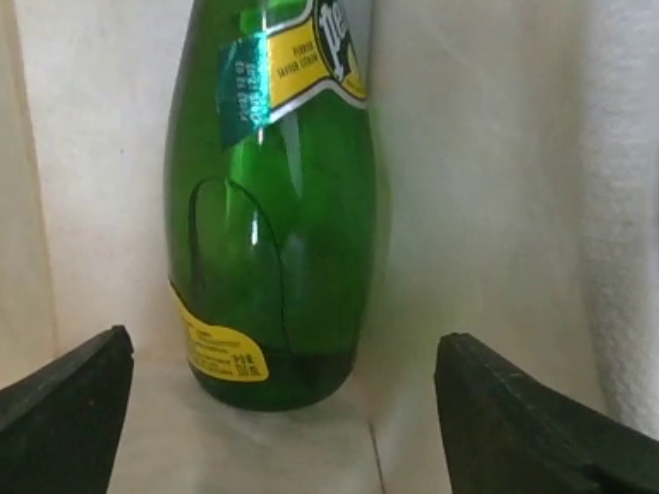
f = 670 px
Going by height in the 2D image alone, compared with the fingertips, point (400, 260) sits higher.
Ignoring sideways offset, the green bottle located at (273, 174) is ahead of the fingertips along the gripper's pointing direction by 2.6 in.
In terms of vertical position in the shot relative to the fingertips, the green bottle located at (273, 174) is further up.
